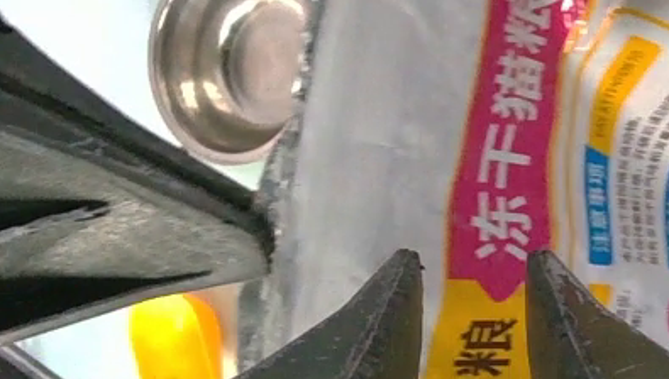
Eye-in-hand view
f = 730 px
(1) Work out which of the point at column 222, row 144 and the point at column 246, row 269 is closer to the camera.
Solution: the point at column 246, row 269
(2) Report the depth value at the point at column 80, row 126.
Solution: about 16 cm
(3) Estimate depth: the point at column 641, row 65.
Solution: about 18 cm
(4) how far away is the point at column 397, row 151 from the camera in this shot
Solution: about 17 cm
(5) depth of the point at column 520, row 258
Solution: about 18 cm
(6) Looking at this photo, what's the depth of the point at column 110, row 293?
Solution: about 17 cm
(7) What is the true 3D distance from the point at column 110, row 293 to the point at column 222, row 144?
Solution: about 32 cm
